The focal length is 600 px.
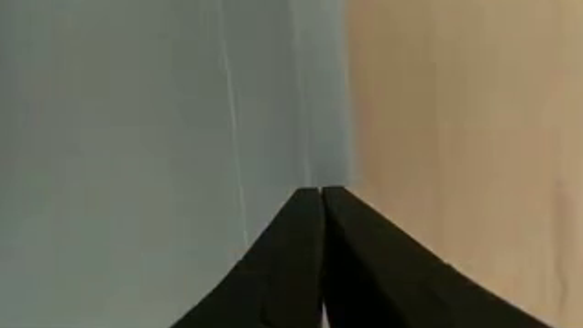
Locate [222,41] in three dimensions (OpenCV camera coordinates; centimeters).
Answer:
(-1.5, -2.8, 13.0)

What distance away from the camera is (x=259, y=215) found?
5.60 inches

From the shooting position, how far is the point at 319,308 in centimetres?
6.8

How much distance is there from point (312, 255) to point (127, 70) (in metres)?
0.07

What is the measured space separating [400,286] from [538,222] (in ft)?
0.33

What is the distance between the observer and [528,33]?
0.463 feet

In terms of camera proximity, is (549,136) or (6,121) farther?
(549,136)

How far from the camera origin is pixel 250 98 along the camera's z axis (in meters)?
0.13

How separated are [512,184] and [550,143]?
0.54 inches

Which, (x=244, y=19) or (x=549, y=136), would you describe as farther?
(x=549, y=136)

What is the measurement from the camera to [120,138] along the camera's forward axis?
5.22 inches

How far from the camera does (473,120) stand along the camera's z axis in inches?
5.74

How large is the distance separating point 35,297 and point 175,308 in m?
0.03

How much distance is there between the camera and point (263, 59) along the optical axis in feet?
0.43

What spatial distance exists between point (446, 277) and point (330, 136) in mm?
72

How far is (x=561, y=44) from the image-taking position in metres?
0.14

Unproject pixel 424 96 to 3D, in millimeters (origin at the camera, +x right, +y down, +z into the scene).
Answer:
(31, -16, 142)

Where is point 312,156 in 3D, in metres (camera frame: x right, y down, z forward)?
(0.005, -0.002, 0.141)

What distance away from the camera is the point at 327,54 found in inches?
5.33
